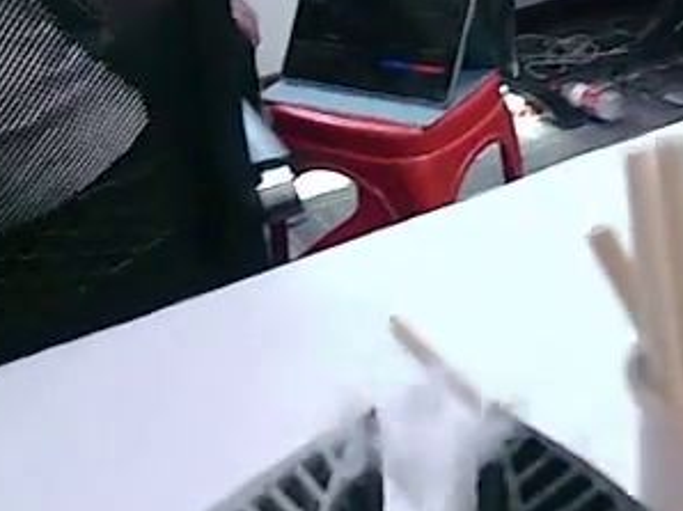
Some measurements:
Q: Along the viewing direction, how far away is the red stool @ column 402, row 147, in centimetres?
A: 131.4 centimetres
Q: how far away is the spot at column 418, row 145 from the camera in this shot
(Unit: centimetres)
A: 130.8 centimetres
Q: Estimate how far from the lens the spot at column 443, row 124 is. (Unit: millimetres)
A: 1333 millimetres
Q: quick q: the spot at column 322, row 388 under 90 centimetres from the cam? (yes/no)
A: Yes
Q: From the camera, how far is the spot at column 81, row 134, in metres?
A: 0.642 metres
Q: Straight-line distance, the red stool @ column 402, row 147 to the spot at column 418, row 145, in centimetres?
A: 2.1 centimetres
